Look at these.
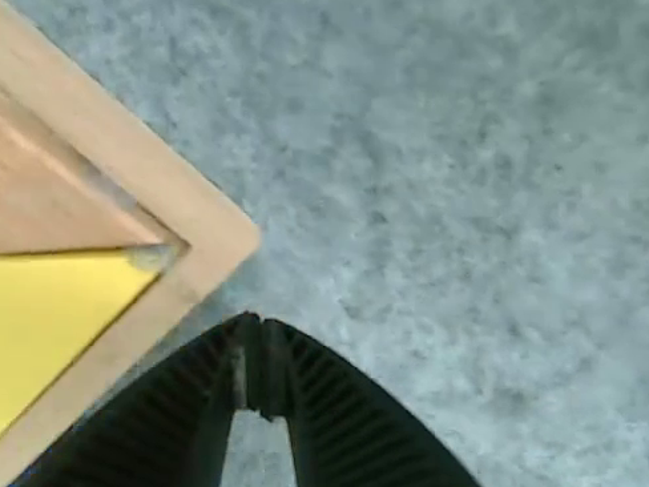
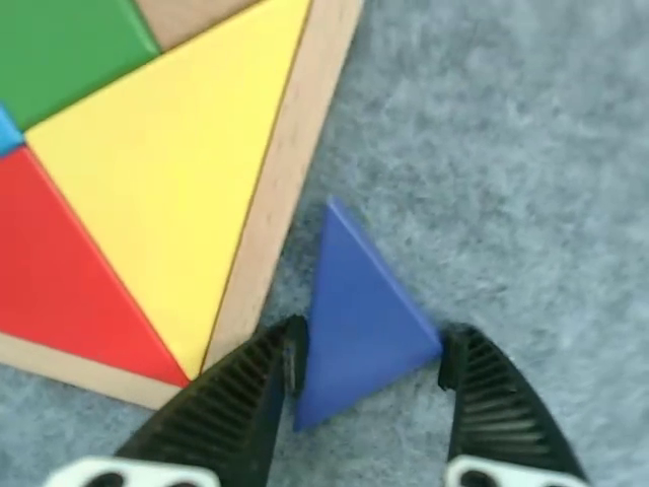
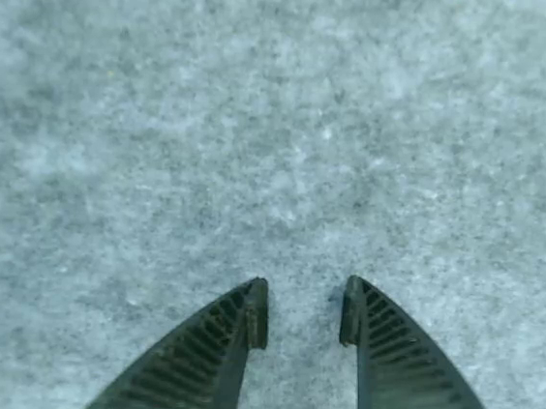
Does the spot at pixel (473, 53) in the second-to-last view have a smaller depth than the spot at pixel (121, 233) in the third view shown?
yes

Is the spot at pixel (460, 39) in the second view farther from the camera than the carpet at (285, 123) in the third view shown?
no

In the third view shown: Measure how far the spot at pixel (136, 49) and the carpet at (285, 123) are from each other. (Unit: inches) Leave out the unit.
1.6

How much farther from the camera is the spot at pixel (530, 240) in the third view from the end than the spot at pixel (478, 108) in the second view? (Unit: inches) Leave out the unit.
1.0

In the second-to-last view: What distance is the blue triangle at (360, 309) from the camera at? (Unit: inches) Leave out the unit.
4.4

